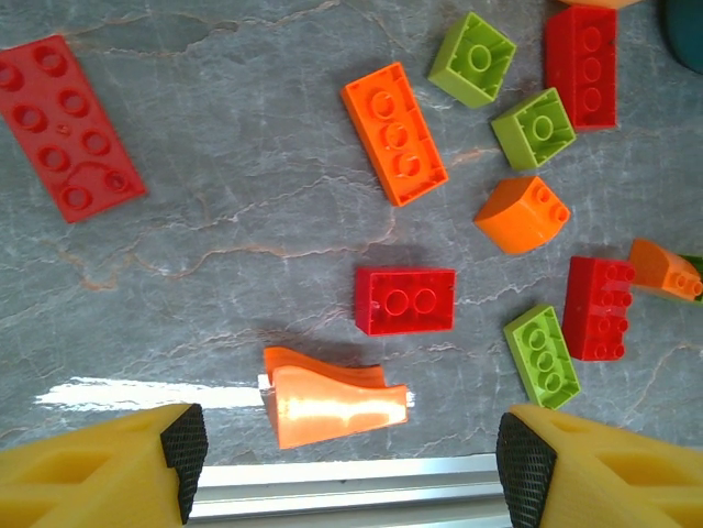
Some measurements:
Would the olive green lego at [535, 340] mostly fit inside a crop of the image's right half?
Answer:
Yes.
Measured horizontally, which side edge of the photo is a shorter distance from the olive green lego at [535, 340]: right or left?
Answer:
Right.
In a left-right flipped copy of this image, is the red block at [52, 110] to the left or right of the gripper?
Answer:
Right.
Moving the red block at [52, 110] which way, left or right, would make it less off-centre in the picture?
Answer:
Right.
